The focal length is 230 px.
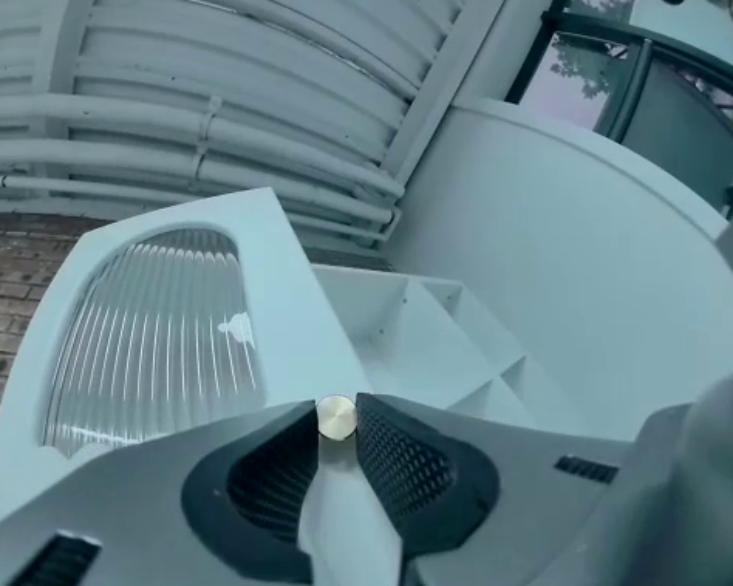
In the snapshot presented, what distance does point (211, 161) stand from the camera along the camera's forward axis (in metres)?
0.676

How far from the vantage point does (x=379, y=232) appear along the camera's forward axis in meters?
1.354

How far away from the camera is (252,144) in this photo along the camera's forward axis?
69.4cm

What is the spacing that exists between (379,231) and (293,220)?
0.541m

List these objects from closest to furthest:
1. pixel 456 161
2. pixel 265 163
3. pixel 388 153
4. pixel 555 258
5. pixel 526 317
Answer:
pixel 555 258
pixel 526 317
pixel 265 163
pixel 456 161
pixel 388 153

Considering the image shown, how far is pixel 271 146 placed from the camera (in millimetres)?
731

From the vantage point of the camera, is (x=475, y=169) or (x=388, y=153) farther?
(x=388, y=153)

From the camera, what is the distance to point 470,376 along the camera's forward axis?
0.495 m

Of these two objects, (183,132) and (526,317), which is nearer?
(183,132)

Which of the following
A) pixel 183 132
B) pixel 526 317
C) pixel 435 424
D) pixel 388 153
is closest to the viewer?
pixel 435 424

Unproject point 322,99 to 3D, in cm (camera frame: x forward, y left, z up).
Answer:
(101.3, 21.5, 104.5)

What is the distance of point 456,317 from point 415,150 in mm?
1057

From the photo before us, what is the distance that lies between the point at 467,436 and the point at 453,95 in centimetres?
169.6

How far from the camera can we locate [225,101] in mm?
789

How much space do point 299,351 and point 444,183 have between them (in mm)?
1367

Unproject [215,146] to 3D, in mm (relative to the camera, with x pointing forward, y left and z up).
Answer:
(680, 562, 559)

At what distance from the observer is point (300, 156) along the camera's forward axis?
814 millimetres

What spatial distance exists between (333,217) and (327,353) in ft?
3.685

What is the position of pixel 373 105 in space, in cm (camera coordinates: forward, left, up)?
(116.3, -6.6, 111.7)

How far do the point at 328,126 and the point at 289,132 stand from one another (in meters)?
0.229

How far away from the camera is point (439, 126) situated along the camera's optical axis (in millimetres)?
1227

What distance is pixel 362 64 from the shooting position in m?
0.949
